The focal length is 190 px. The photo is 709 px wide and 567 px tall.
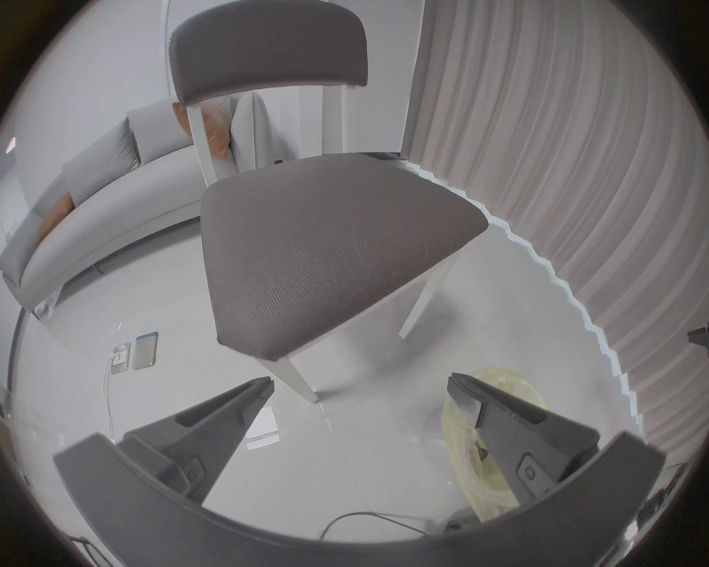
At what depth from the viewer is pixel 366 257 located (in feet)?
0.560

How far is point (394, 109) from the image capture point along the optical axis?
1.378m

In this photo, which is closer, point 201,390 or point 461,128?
point 201,390

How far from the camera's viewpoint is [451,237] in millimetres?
212

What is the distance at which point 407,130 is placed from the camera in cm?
157.5

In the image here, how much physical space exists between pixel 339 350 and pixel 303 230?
17.67 inches

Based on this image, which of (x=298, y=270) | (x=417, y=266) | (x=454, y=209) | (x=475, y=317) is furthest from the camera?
(x=475, y=317)

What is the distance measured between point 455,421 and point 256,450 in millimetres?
466

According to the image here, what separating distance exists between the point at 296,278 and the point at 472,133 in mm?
1693

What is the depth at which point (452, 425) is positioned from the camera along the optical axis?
25.6cm

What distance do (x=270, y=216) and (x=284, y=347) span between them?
0.492 ft

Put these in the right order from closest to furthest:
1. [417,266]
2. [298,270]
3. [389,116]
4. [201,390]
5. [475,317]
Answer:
[298,270], [417,266], [201,390], [475,317], [389,116]

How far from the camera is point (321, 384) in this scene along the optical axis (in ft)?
1.612

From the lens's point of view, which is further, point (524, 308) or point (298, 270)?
point (524, 308)

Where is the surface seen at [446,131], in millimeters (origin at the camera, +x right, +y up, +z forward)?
(764, 1266, 1220)

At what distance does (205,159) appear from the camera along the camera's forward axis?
263mm

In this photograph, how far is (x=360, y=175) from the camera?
11.49 inches

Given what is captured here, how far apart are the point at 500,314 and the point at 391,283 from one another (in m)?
0.779

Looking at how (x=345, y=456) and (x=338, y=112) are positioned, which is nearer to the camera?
(x=345, y=456)

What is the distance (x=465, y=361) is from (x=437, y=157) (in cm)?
169.5

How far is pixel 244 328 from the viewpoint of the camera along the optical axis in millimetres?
123

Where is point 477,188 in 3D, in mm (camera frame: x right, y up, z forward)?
(940, 734, 1211)

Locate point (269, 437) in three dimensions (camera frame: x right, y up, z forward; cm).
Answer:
(-21.6, -38.9, 38.0)
